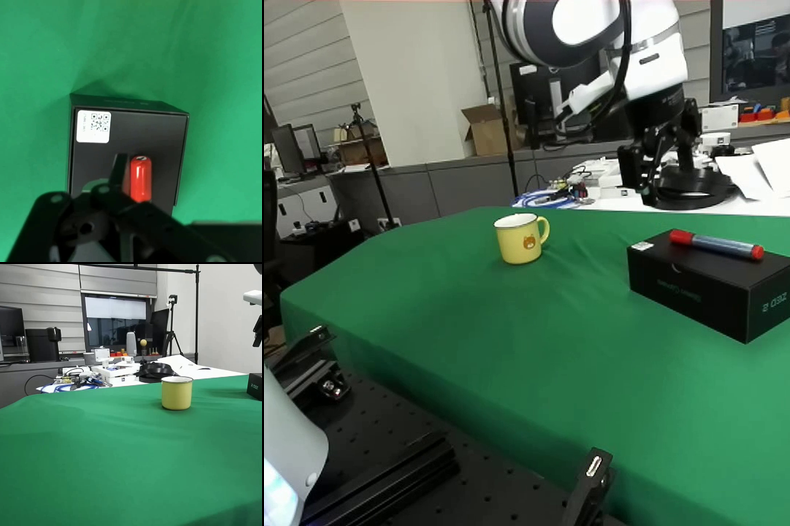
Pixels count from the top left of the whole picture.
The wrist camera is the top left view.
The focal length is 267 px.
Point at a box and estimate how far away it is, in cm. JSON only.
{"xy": [151, 132], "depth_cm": 23.0}
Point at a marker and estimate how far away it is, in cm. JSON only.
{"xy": [141, 178], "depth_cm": 22.8}
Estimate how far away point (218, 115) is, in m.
0.338
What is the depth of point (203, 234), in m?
0.087
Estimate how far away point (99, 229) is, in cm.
11.6
